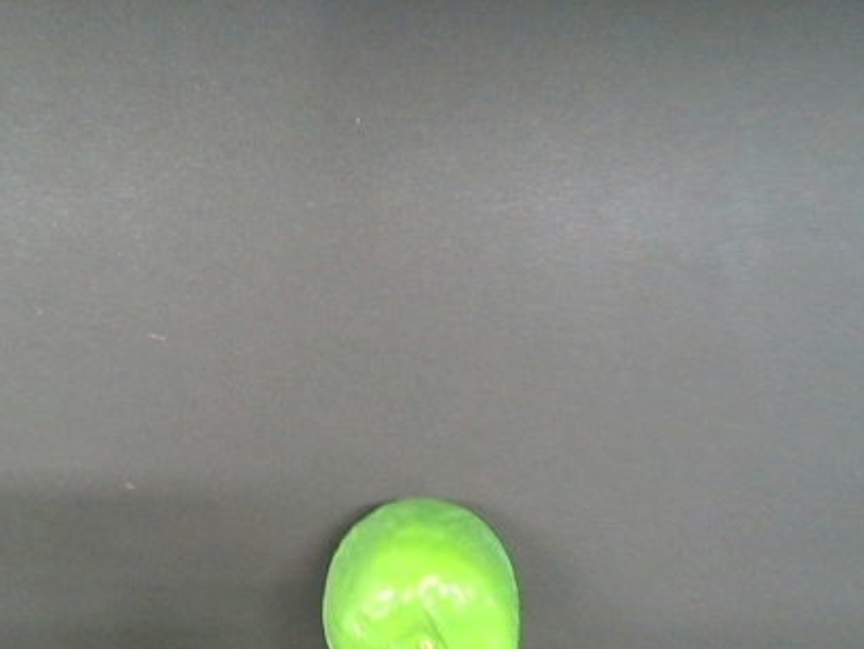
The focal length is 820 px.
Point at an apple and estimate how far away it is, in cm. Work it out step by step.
Position in the image: (422, 610)
Edge pixels: (323, 611), (519, 611)
Span in the image = 519 − 323 = 196 px
True span ≈ 6.6 cm
Depth = focal length × true span / span in the image = 820 × 6.6 / 196 = 27.6 cm
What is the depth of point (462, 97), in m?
0.311
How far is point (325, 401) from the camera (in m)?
0.326
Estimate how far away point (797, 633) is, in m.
0.332
